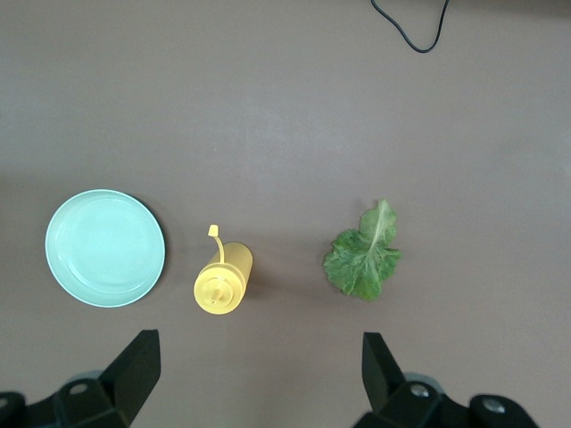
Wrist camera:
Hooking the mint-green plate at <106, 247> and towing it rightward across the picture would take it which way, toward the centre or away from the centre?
toward the centre
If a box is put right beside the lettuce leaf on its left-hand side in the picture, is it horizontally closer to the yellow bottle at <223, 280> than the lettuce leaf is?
yes
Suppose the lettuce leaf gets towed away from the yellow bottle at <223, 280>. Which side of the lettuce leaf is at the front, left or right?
right
